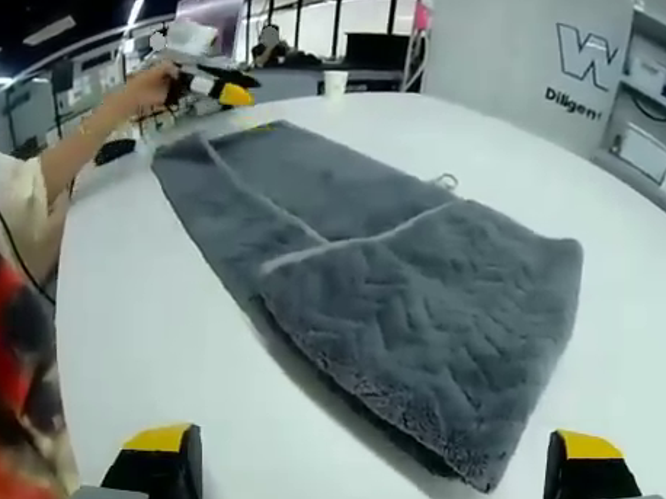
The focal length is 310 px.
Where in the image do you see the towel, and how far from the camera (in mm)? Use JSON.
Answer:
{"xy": [377, 265], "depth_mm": 198}

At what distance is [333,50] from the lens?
3985 mm

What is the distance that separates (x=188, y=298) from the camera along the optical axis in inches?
8.04

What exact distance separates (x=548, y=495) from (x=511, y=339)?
9.9 centimetres

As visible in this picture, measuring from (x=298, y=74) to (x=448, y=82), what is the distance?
4.362 ft

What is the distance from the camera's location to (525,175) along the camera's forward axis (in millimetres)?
444

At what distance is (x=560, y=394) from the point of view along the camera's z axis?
138 millimetres

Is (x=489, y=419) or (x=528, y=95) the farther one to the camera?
(x=528, y=95)

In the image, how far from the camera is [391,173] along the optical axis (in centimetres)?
37.2

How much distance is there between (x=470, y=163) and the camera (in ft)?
1.469

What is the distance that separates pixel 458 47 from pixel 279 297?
2.959m

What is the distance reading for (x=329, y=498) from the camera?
104mm

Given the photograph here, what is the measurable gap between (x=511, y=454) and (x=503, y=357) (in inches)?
2.08

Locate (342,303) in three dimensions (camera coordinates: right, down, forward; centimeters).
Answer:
(0.5, 2.9, 16.7)

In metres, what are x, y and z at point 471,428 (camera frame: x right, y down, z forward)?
(0.056, 0.072, 0.101)

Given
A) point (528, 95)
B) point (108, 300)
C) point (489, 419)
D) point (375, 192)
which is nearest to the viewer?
point (489, 419)

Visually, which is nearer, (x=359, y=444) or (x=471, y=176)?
(x=359, y=444)

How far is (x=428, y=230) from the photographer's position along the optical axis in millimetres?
264
